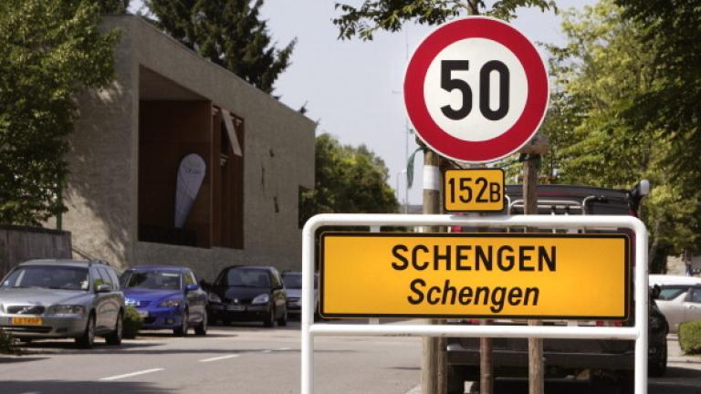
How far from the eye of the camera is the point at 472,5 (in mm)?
12539

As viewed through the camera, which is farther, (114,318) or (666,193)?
(666,193)

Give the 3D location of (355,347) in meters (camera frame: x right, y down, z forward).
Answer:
(0.09, 2.78, 28.16)

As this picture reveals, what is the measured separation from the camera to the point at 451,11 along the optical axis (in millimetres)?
16766

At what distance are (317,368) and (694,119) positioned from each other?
632 centimetres

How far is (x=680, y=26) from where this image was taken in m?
18.1

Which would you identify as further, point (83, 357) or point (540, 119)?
point (83, 357)

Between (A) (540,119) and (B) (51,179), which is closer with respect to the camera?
(A) (540,119)

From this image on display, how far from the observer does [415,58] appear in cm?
721

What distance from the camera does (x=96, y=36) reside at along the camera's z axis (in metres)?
41.4

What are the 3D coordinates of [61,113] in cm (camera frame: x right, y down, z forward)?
(-749, -216, 3962)

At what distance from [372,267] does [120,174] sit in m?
38.6

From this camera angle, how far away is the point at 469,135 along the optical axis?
7094 millimetres

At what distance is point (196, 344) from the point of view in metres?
28.6

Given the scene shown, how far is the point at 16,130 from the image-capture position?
123 feet

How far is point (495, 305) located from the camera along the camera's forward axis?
680cm

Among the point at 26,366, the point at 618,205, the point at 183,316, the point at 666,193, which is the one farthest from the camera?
the point at 666,193

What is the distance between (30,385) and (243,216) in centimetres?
4568

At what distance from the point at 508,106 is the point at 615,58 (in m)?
39.6

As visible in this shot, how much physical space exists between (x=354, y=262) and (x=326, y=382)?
1171 centimetres

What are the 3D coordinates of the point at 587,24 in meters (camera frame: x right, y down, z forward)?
(7.93, -5.79, 51.22)

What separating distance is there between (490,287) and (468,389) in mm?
10816

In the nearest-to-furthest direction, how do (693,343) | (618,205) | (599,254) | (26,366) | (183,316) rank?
(599,254) → (618,205) → (26,366) → (693,343) → (183,316)
